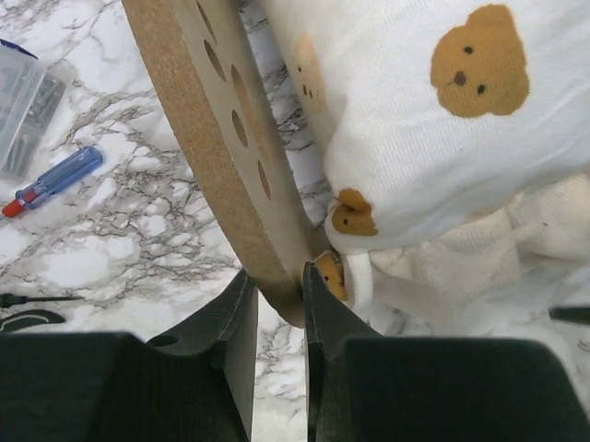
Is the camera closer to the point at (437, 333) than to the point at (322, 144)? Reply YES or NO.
NO
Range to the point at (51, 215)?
39.0 centimetres
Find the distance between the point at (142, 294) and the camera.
36.3 centimetres
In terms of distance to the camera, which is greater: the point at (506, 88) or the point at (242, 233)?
The point at (506, 88)
